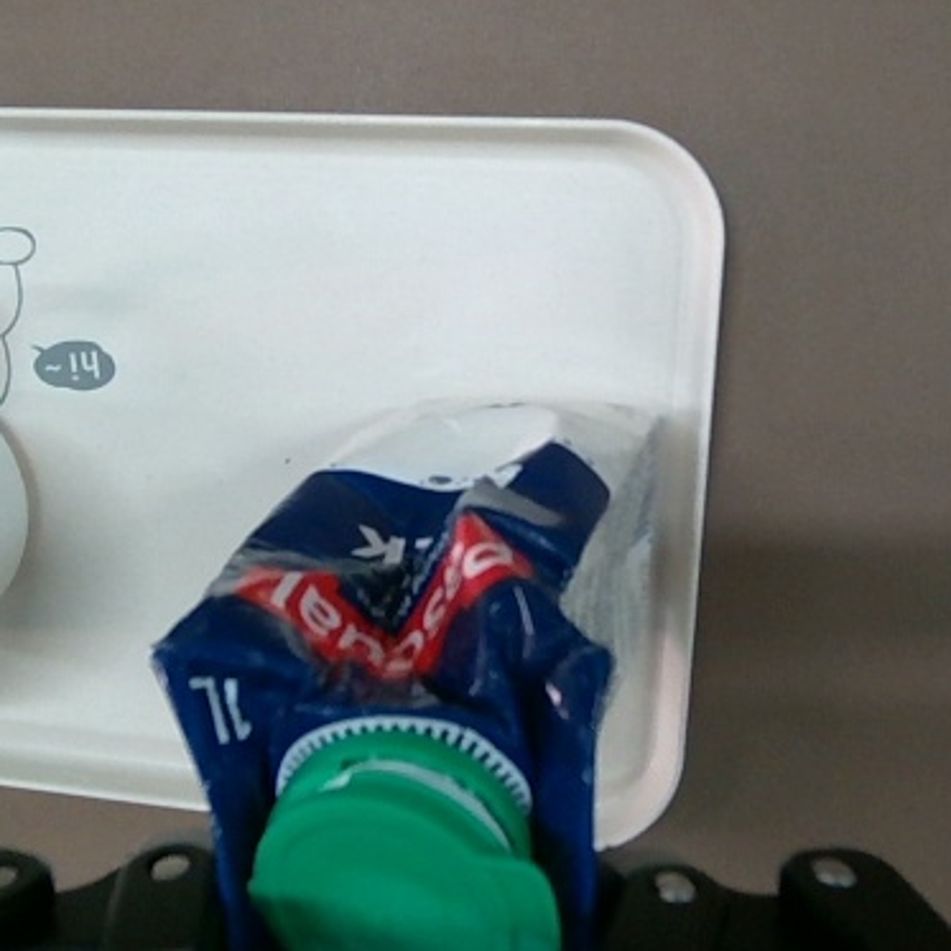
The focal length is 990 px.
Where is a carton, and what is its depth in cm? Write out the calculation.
Pixel: (416, 692)
Edge pixels: (179, 725), (600, 725)
Size in pixels = 600 - 179 = 421 px
Actual size ≈ 4.5 cm
Depth = focal length * actual size / size in pixels = 990 * 4.5 / 421 = 10.6 cm
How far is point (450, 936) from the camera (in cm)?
9.7
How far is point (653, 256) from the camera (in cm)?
29.2
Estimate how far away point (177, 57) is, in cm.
31.0
